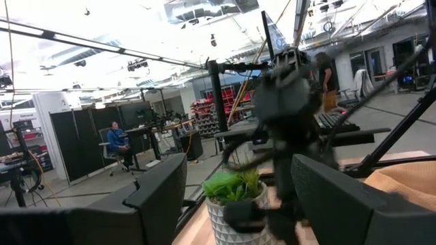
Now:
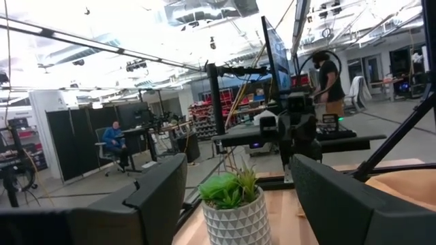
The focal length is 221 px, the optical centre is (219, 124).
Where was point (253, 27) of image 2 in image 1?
[254, 23]
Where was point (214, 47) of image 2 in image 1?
[214, 45]
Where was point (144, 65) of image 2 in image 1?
[145, 64]
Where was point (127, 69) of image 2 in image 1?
[129, 69]
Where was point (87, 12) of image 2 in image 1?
[87, 13]
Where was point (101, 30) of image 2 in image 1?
[101, 31]
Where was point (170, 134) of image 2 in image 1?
[173, 132]
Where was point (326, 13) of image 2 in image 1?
[327, 6]
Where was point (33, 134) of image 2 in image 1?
[37, 136]
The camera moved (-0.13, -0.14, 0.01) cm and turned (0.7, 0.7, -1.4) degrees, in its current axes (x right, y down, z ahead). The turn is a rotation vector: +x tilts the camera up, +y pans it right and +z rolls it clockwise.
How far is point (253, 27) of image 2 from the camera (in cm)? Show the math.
Match in image 1: (254, 23)
Lens distortion: small
With the camera's turn undone = (254, 23) rotated by (-0.7, -0.7, 1.4) degrees = (253, 27)
Disparity in x = 253 − 253 = 0 px, too small to triangulate
Depth ≈ 488.3 cm
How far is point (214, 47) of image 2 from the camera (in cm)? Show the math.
Match in image 1: (214, 45)
Lens distortion: small
With the camera's turn undone = (214, 45) rotated by (-0.7, -0.7, 1.4) degrees = (213, 48)
Disparity in x = 213 − 214 = -1 px, too small to triangulate
Depth ≈ 518.6 cm
